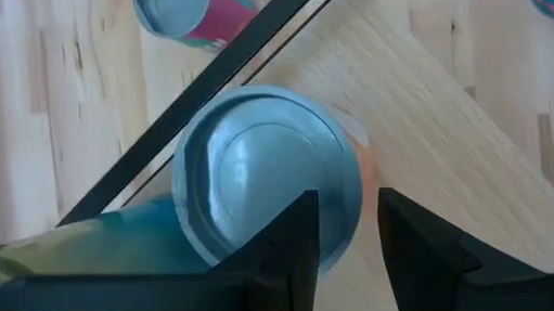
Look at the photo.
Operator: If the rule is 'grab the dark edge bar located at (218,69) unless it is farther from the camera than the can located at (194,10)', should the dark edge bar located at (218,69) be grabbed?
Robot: yes
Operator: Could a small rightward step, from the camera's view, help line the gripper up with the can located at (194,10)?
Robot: no
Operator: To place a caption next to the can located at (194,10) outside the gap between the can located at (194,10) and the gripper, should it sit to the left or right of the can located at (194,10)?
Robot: left
